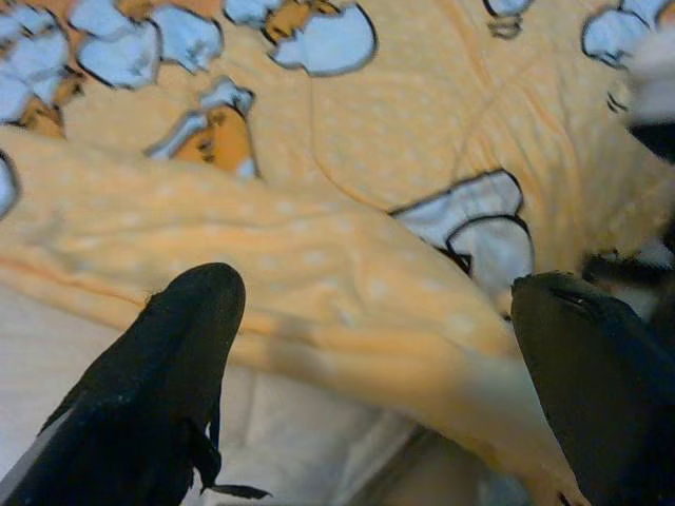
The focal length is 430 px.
Checking point (328, 487) against point (396, 365), the one with less depth is point (396, 365).
Point (440, 157) sits 36.7 cm from the camera.
The camera depth at point (488, 249) is 33.7 cm.
